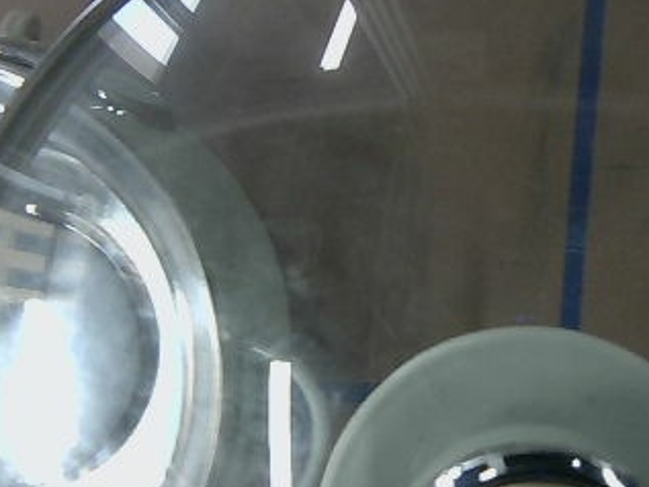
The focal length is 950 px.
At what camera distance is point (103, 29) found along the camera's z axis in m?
0.209

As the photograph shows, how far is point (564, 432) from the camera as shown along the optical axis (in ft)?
0.486

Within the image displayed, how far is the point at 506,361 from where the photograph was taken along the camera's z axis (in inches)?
6.09

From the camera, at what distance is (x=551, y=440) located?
0.485ft

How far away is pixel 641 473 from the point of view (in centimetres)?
14.6

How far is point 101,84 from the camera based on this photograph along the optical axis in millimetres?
216

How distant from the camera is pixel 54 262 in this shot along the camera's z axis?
0.229 meters

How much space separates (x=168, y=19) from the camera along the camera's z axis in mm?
212

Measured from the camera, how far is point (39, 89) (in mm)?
211
